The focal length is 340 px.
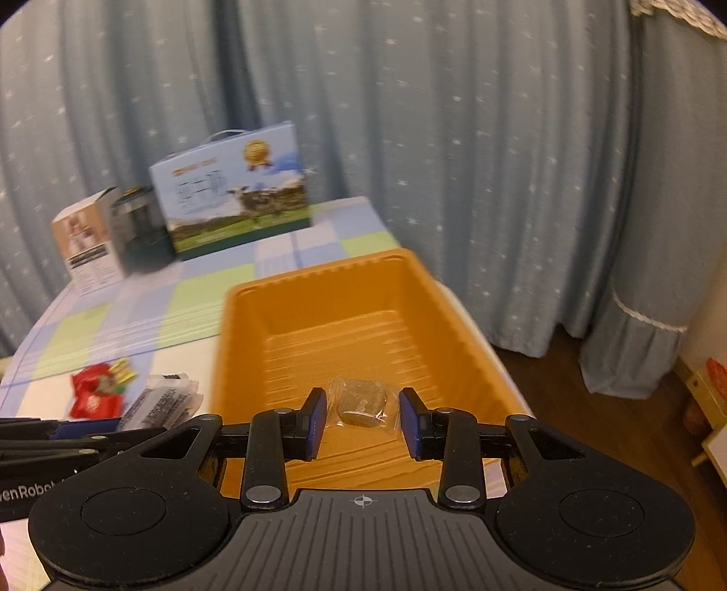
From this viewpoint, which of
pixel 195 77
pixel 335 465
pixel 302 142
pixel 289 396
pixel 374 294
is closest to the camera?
pixel 335 465

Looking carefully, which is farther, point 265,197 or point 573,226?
point 573,226

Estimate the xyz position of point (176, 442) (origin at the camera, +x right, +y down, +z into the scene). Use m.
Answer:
(-0.049, 0.033, 0.075)

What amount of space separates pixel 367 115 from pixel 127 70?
0.640 metres

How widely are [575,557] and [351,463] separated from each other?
24.1 centimetres

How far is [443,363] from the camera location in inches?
11.53

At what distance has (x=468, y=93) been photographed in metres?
0.746

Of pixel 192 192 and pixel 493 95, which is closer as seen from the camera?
pixel 192 192

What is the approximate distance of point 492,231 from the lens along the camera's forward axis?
3.444 ft

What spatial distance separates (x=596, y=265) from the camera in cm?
106.0

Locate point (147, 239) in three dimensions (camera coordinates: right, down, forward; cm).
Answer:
(-42.2, -14.6, 55.6)

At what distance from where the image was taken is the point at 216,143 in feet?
1.652

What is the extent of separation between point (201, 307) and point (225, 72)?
0.564 m

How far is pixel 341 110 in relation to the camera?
26.82 inches

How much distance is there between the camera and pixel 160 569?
33 mm

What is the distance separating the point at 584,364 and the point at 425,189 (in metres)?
0.967

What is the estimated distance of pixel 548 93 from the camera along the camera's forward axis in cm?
71.2

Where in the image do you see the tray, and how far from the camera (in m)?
(336, 314), 0.394 m
